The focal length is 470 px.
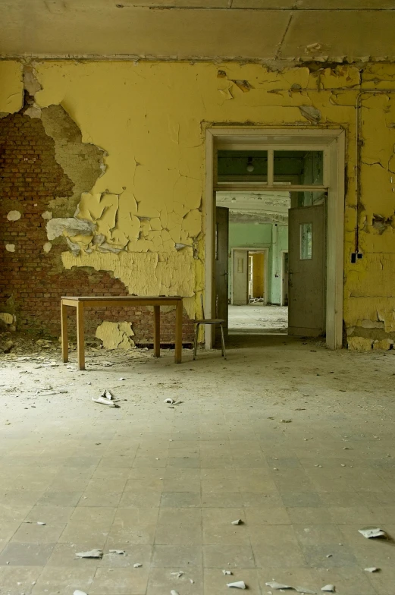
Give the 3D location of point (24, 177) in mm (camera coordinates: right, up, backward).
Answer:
(-2186, 1520, -5996)

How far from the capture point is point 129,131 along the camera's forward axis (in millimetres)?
5984

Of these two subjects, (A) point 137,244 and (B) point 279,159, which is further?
(B) point 279,159

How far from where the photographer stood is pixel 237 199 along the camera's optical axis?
13.1 m

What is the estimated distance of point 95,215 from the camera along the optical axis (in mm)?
6012

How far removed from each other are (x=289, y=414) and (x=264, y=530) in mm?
1569

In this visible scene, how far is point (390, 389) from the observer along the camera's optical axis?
399 cm

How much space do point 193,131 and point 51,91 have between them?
6.03 ft

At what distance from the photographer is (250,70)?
596cm

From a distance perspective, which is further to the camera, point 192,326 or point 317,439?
point 192,326

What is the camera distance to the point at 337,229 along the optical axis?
607 cm

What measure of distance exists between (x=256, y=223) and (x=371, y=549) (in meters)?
16.3

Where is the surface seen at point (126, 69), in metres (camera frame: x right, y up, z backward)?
(-0.89, 2.86, -5.96)

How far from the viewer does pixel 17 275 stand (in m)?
6.07

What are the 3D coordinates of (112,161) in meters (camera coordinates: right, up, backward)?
(-1.07, 1.72, -5.99)

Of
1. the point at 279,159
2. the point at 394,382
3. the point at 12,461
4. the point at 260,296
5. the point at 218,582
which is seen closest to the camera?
the point at 218,582

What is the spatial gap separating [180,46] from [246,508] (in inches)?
214

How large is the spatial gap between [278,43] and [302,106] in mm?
791

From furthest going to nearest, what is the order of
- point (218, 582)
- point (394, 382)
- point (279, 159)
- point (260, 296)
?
1. point (260, 296)
2. point (279, 159)
3. point (394, 382)
4. point (218, 582)

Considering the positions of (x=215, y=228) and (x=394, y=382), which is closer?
(x=394, y=382)

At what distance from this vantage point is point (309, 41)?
5.65 m

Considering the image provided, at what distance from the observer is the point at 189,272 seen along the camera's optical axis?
20.0 feet

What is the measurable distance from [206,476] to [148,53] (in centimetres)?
536
